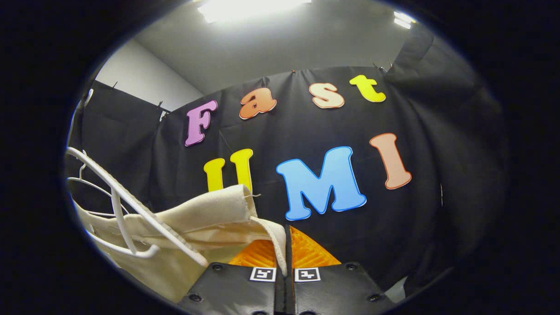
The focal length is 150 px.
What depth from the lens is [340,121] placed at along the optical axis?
0.62m

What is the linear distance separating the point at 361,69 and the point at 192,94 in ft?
8.19

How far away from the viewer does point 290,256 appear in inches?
3.13

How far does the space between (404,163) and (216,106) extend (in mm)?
1098

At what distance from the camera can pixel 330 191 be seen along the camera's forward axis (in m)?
0.51

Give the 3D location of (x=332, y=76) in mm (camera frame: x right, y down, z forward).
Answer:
(323, -589, 754)

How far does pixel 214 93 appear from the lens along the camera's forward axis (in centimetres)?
90.1

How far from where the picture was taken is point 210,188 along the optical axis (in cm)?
61.4

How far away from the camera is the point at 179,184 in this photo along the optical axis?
649 millimetres

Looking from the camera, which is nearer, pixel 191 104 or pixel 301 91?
pixel 301 91

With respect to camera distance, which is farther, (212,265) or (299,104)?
(299,104)

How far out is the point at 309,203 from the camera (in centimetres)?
51.4

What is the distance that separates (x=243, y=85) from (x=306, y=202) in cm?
91.3

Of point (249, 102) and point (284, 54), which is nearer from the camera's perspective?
point (249, 102)

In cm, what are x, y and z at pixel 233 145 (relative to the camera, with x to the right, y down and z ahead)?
(-22.8, -6.9, 68.8)

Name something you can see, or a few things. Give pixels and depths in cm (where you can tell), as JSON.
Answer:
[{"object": "garment", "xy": [197, 220], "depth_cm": 11.9}, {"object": "hanger", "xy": [139, 208]}, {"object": "bright lamp", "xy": [251, 4]}]

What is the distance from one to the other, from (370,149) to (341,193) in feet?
0.82

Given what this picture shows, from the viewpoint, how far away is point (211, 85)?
209.7 cm
